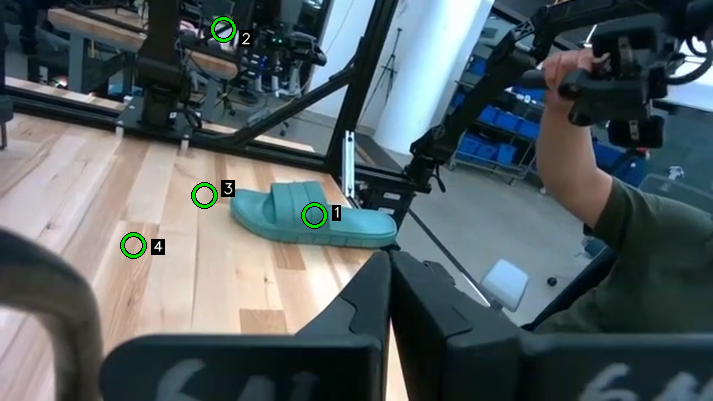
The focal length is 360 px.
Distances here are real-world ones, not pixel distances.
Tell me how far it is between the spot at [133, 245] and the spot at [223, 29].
~196.2 cm

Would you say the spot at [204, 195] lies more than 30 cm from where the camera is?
yes

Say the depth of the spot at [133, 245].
~40.4 cm

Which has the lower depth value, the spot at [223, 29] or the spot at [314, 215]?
the spot at [314, 215]

